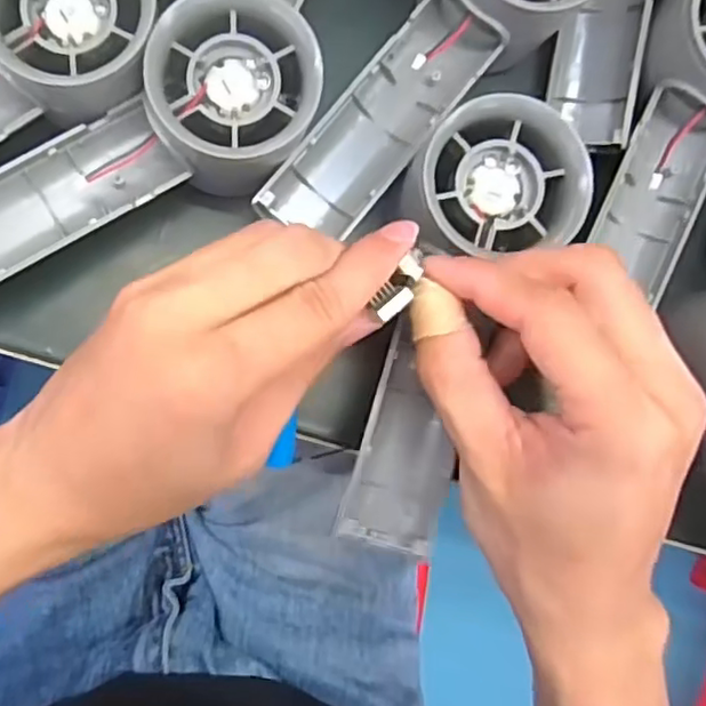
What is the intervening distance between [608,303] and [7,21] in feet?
0.684

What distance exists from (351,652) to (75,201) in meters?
0.296

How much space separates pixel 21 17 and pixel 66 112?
0.032m

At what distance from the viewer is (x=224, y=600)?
400mm

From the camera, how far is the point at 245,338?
19.6 centimetres

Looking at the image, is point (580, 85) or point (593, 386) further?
point (580, 85)

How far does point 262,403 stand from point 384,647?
0.265 meters

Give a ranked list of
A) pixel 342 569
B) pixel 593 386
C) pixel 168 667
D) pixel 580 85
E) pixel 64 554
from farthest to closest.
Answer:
pixel 342 569 > pixel 168 667 > pixel 580 85 > pixel 64 554 > pixel 593 386

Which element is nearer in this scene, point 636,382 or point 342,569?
point 636,382

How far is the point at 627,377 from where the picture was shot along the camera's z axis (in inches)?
8.03

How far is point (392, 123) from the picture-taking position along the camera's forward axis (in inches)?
10.69

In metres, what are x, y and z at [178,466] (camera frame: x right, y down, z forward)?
(-0.051, 0.033, 0.203)

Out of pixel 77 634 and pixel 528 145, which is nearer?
pixel 528 145

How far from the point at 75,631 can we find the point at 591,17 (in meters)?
0.402

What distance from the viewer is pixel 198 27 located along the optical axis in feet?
0.754

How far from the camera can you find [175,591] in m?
0.409

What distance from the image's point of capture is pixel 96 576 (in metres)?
0.394

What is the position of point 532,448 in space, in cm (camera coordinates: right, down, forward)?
(5.2, 2.8, 22.3)

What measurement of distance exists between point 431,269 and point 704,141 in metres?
0.138

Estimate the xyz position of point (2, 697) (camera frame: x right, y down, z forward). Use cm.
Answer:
(-19.8, 19.4, 38.8)

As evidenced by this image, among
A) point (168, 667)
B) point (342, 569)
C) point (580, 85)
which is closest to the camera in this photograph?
point (580, 85)

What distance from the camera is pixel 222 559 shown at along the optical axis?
0.404 meters

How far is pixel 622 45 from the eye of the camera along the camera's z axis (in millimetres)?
293
